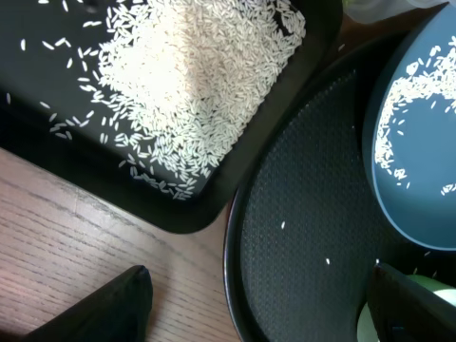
> The shallow black tray @ (11, 123) - right of the hand or not? Yes or no?
No.
> you need to point at the shallow black tray @ (11, 123) - up or down in your camera picture?
Up.
> What forward distance along the tool axis separates the fingertips from the shallow black tray @ (11, 123)? I need it in metres.
About 0.115 meters.
